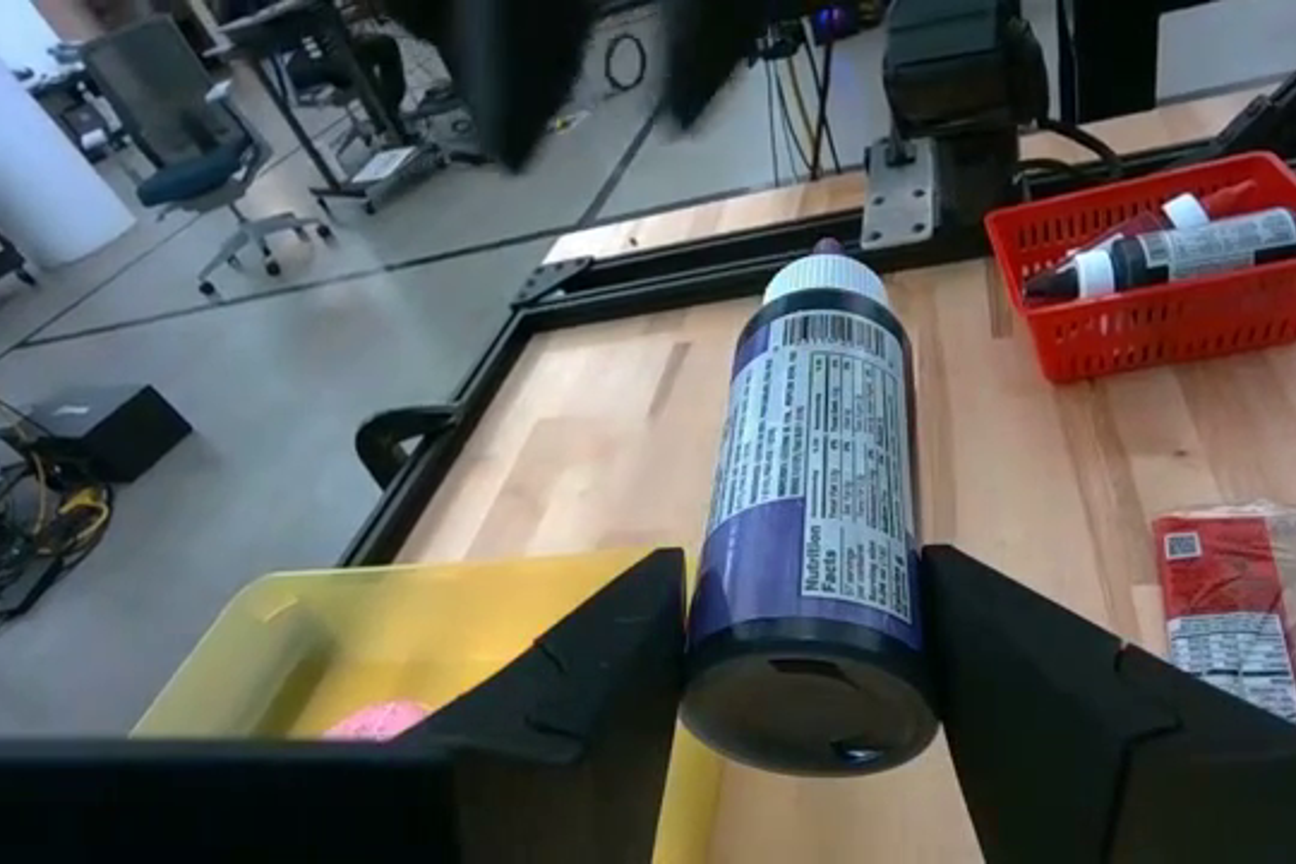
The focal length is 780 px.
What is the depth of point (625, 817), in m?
0.069
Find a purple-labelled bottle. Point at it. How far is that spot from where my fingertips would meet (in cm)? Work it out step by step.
Where the fingertips would meet: at (808, 575), depth ≈ 11.0 cm
Purple-labelled bottle: at (807, 704), depth ≈ 9.4 cm
Ahead = object depth − fingertip depth = 9.4 − 11.0 = -1.6 cm
Right of the fingertips ≈ -0.1 cm
Down from the fingertips ≈ 1.3 cm
Straight-line distance = √(ahead² + right² + down²) = √((-1.6)² + (-0.1)² + 1.3²) = 2.1 cm
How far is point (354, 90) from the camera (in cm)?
455.5
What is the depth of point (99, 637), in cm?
210.9
